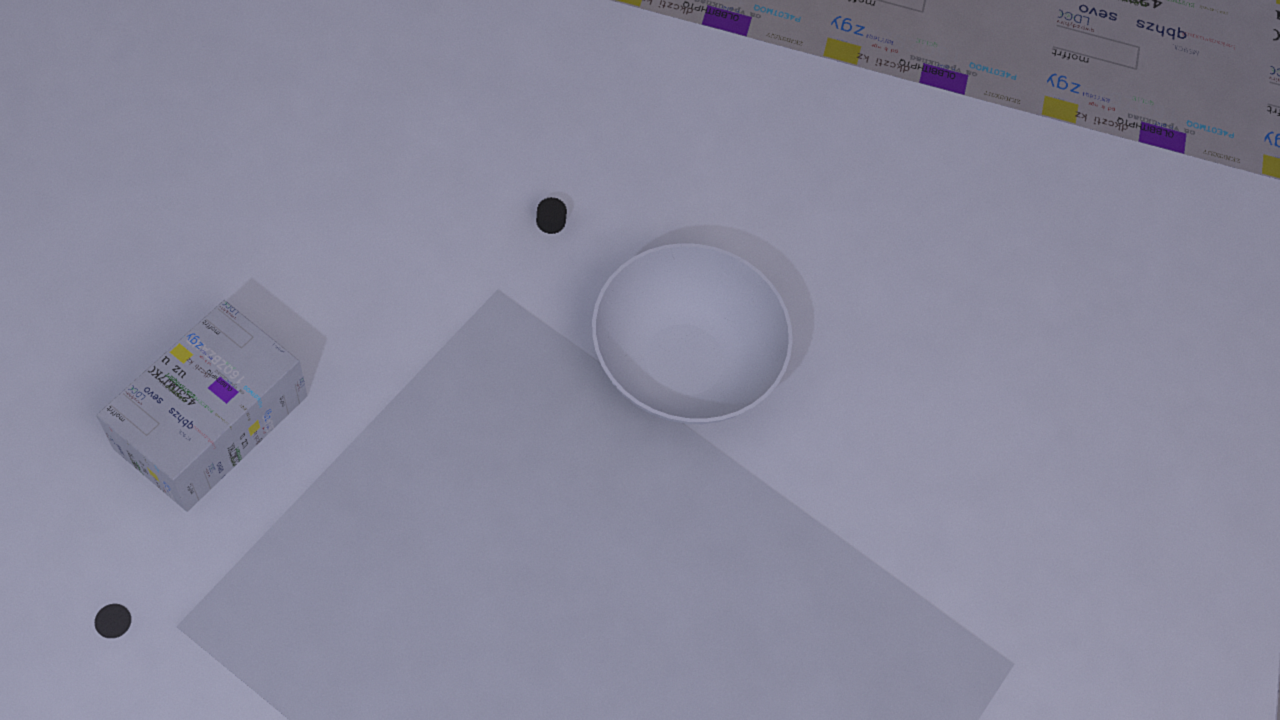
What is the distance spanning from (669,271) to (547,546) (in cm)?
24.4

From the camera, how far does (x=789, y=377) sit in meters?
1.26

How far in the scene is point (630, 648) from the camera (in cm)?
114.5

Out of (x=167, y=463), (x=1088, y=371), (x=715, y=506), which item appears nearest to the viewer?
(x=167, y=463)

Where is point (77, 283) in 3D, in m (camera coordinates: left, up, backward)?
(0.444, 0.060, -1.236)

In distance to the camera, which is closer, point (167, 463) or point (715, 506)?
point (167, 463)

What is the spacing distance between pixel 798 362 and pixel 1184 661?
37.2 centimetres

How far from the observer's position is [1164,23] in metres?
2.61

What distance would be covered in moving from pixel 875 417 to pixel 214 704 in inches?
21.53

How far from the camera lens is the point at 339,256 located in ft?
4.17

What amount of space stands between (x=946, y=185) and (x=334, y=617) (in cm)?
63.5

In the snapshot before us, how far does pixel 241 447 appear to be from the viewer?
1.17 metres

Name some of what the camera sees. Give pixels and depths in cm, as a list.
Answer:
- box [204,405]: 113.2 cm
- cap [551,215]: 128.6 cm

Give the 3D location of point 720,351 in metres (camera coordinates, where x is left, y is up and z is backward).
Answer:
(-0.065, 0.007, -1.258)

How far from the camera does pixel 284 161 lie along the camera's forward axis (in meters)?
1.30

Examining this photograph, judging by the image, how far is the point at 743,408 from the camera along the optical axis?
3.877 feet

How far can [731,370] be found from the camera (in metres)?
1.25

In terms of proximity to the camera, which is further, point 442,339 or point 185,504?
point 442,339
